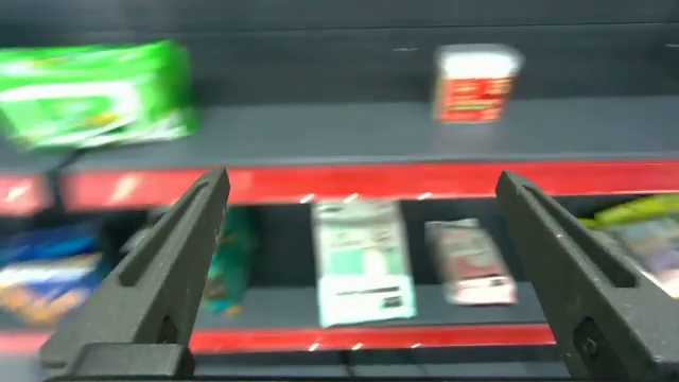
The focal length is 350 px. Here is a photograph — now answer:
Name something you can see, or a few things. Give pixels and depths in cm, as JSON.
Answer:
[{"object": "shelved box", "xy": [474, 83], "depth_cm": 42.3}]

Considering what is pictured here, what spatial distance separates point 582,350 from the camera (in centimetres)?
8.4

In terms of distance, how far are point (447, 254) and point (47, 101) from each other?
73.0cm

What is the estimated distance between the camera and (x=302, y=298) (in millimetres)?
771

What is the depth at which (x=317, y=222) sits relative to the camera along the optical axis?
0.767 meters

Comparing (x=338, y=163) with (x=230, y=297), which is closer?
(x=338, y=163)

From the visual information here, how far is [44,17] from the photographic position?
2.052 feet

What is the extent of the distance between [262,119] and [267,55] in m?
0.224

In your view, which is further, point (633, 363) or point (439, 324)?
point (439, 324)

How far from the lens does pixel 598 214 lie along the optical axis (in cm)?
88.2

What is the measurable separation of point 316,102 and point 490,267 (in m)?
0.505

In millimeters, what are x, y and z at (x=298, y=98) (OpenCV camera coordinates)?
(-64, -155, 544)

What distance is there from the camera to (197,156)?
0.434 metres

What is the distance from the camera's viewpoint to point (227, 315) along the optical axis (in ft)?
2.475

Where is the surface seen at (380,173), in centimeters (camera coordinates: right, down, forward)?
(4.8, -2.8, 40.7)

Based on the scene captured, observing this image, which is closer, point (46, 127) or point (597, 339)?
point (597, 339)

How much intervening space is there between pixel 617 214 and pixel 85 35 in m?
1.226

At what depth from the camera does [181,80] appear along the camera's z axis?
44.3cm
